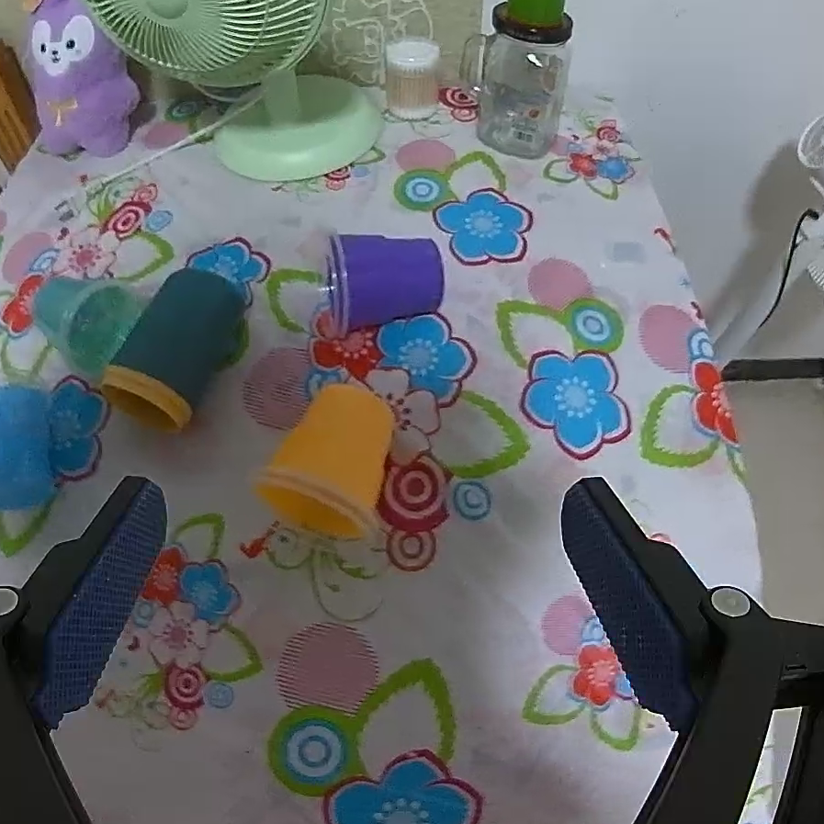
In this photo, the way the blue cup near 6,415 must go, left or right, to reach the yellow cup near 322,477 is right.
Moving the blue cup near 6,415 over to the purple cup near 378,278 requires a horizontal shift in the frame to the right.
For the blue cup near 6,415 to get to the cotton swab jar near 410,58, it must be dragged across the image to the right.
the depth move for the cotton swab jar to reach the blue cup near 6,415, relative to the camera, is closer
Vertical direction in the photo, the purple cup near 378,278 to the blue cup near 6,415: down.
the cotton swab jar is the destination; in depth from the camera, the yellow cup near 322,477 goes farther
